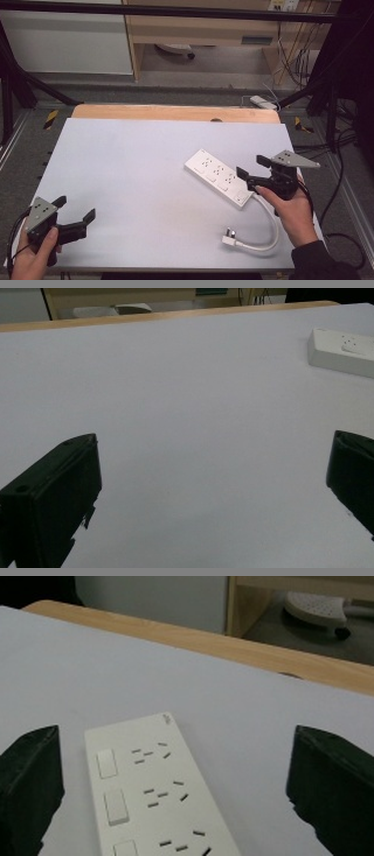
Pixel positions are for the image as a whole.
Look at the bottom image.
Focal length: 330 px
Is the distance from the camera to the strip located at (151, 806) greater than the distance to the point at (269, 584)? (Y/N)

N

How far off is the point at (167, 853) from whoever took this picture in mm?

206 millimetres

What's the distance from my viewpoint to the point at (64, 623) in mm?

540 millimetres

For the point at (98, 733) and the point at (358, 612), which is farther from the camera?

the point at (358, 612)

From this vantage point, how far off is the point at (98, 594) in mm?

1801 millimetres

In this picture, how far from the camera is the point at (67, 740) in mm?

319 millimetres

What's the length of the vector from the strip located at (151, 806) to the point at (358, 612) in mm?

2107 millimetres

